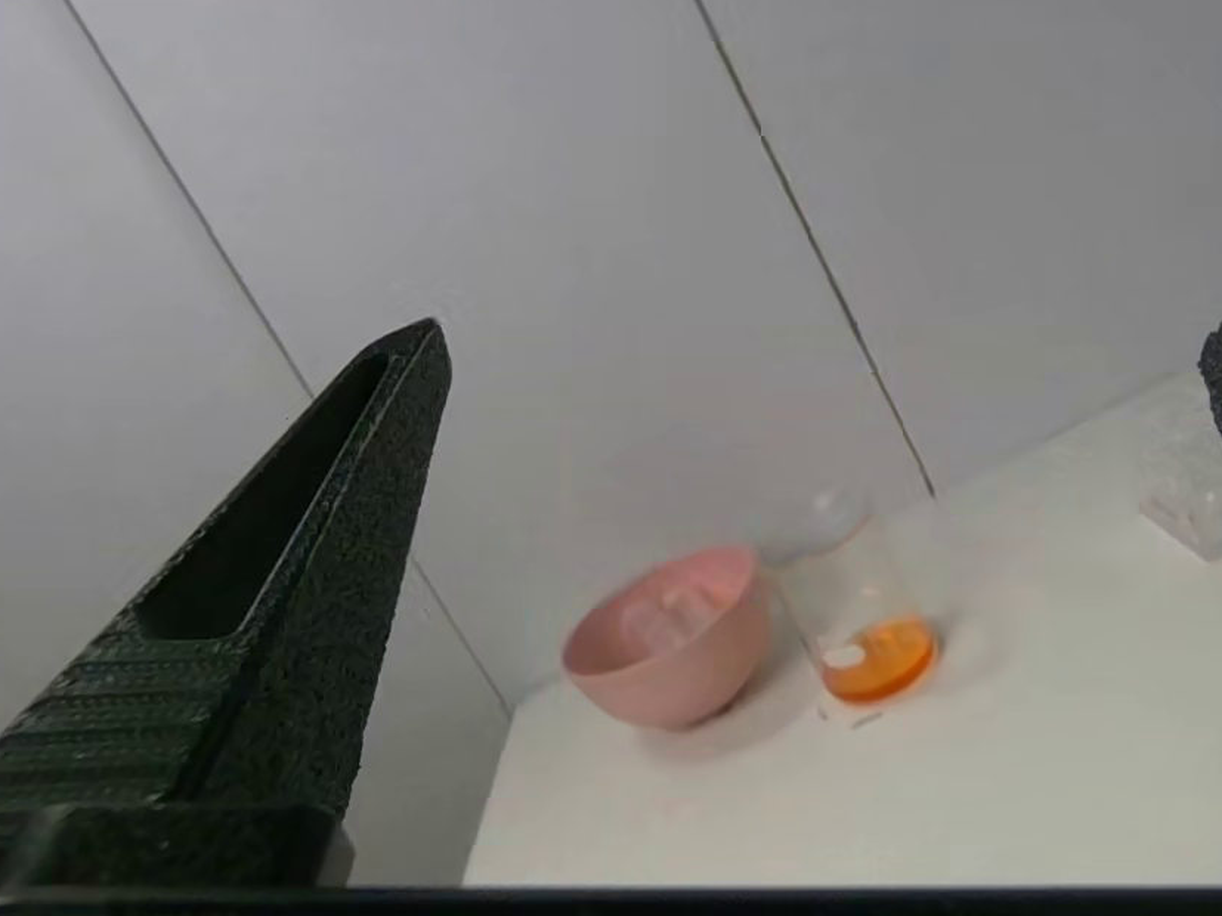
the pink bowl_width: 130 mm
